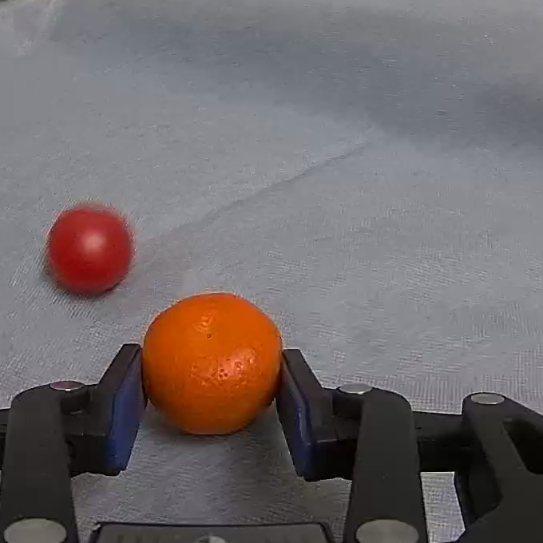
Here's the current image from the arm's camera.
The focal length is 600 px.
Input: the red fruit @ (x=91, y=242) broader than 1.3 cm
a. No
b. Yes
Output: b.
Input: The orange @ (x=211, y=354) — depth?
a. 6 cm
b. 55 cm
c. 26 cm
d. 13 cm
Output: d.
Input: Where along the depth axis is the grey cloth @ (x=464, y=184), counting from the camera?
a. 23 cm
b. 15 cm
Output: a.
